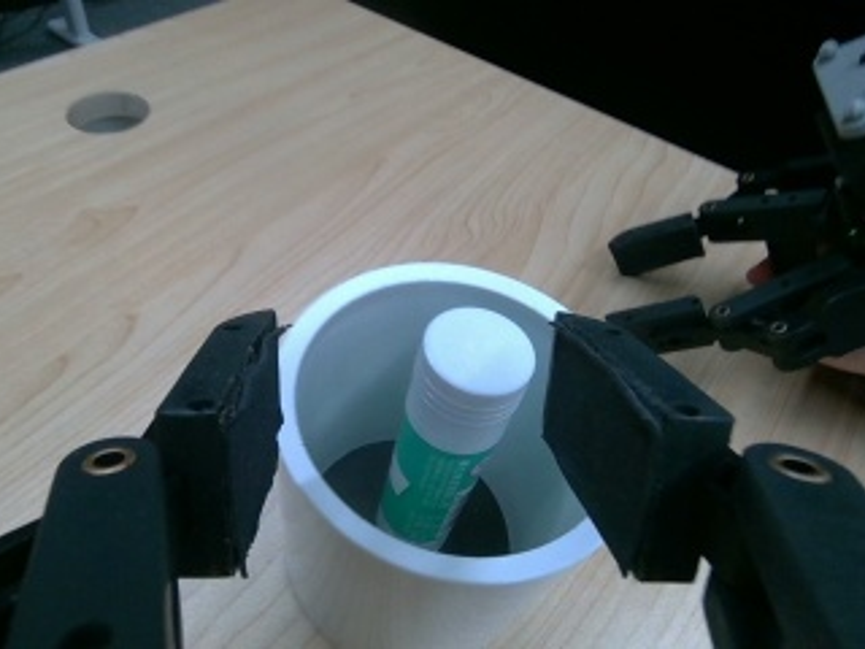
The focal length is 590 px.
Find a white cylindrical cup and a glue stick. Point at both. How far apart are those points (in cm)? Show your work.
White cylindrical cup: pixel (390, 593), depth ≈ 12.3 cm
Glue stick: pixel (474, 366), depth ≈ 12.6 cm
Gap across the image ≈ 5.1 cm
Depth gap = 12.6 − 12.3 = 0.3 cm
Distance = √(gap across the image² + depth gap²) = √(5.1² + 0.3²) = 5.1 cm
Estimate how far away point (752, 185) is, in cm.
27.2
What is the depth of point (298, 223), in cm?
31.3
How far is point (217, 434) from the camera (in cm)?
7.1
